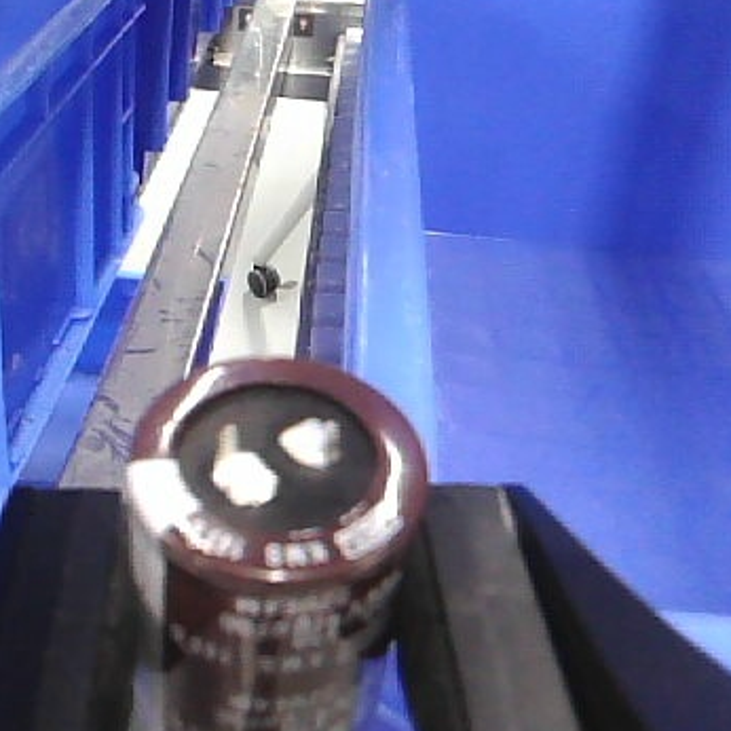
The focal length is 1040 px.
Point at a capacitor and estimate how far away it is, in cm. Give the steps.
Position in the image: (277, 546)
Endpoints: (129, 537), (391, 613)
Size in the image = √((391 - 129)² + (613 - 537)²) = 273 px
Real size ≈ 2.5 cm
Distance = focal length × real size / size in the image = 1040 × 2.5 / 273 = 9.5 cm
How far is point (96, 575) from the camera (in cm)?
9.4
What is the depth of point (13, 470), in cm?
41.1
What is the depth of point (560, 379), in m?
0.50
